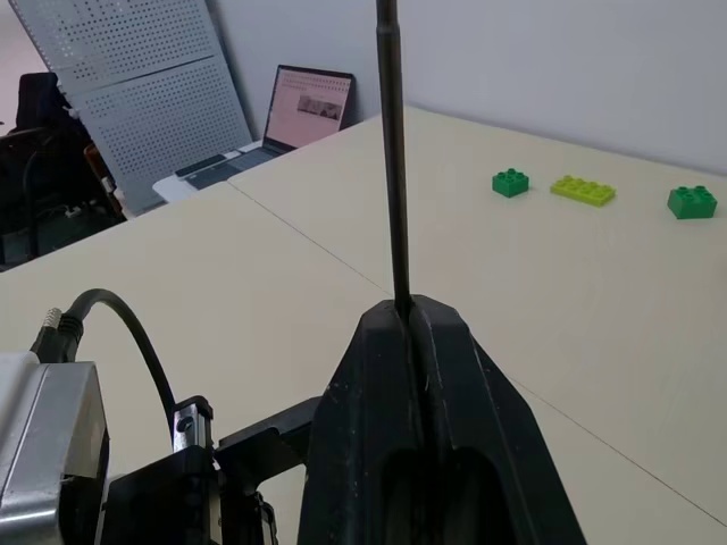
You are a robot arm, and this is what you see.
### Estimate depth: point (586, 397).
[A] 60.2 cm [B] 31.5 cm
B

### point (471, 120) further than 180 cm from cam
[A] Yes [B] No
B

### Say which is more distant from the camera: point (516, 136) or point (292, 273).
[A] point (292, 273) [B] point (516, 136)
B

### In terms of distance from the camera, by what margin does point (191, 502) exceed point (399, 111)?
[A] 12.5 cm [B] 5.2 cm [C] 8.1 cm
B

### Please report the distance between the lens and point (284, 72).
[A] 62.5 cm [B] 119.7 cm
B

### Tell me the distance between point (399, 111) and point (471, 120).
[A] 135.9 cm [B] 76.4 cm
B

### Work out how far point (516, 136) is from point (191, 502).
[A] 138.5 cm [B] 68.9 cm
B

